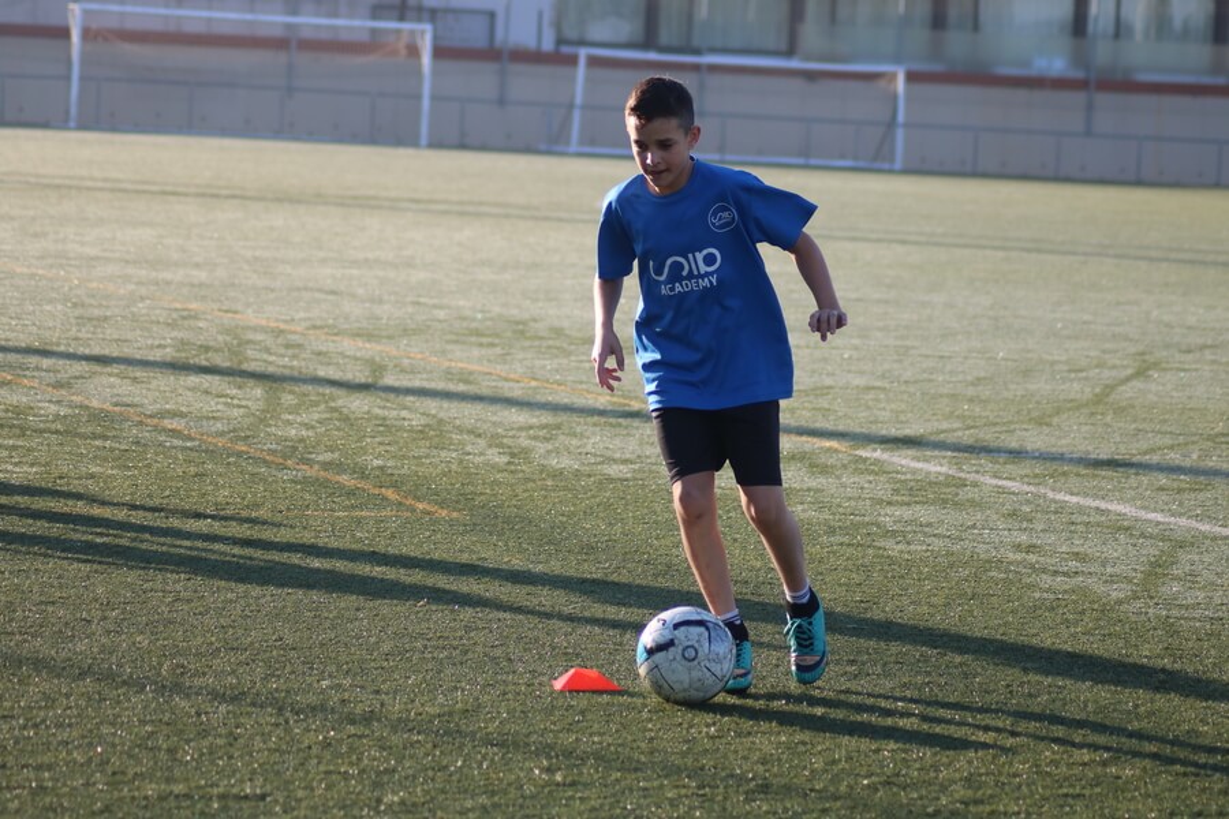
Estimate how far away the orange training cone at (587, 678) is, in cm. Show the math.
Endpoints: (552, 686), (622, 687)
Physical size ≈ 18.3 cm
Apparent size = √((622 - 552)² + (687 - 686)²) = 70 px
Focal length ≈ 3090 px
Distance from the camera = focal length × physical size / apparent size = 3090 × 18.3 / 70 = 807.8 cm
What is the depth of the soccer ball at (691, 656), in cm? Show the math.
Endpoints: (634, 653), (735, 653)
Physical size ≈ 25.9 cm
Apparent size = 735 - 634 = 101 px
Distance from the camera = focal length × physical size / apparent size = 3090 × 25.9 / 101 = 792.4 cm
